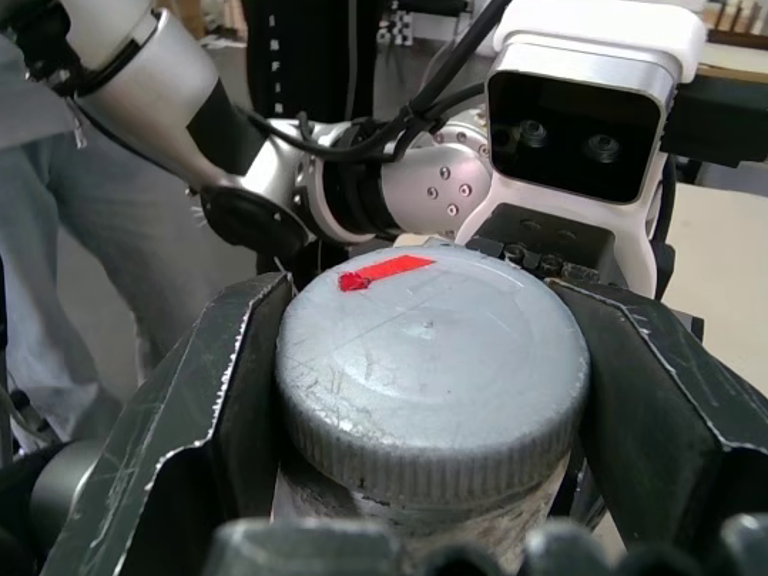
Q1. Can I get the width of the round grey ribbed lid seen at 428,371? A rough figure will do. Don't use digits.
A1. four centimetres

